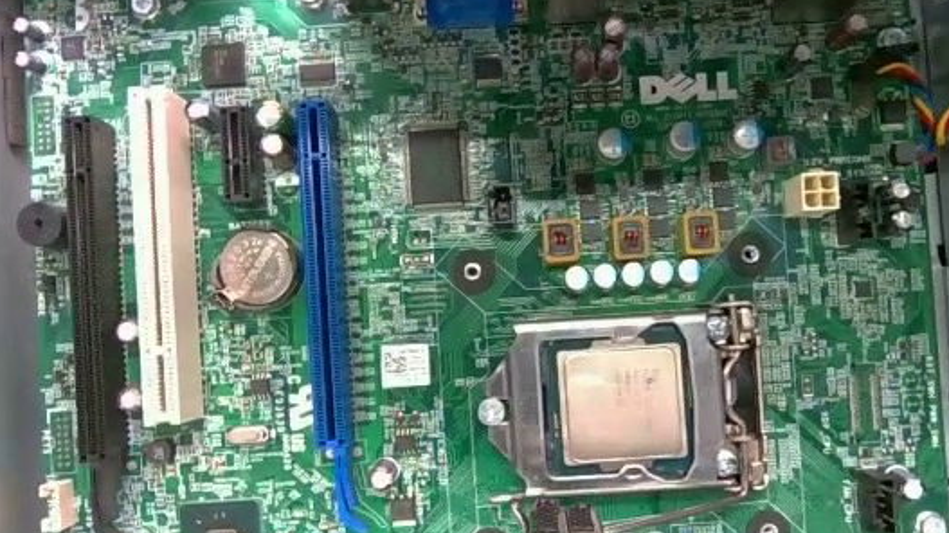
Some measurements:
<question>For a 20 mm opening, is the cpu @ x=622, y=406 narrow enough?</question>
<answer>Nope</answer>
<question>The cpu @ x=622, y=406 — depth (mm)? Just the number.</question>
<answer>187</answer>
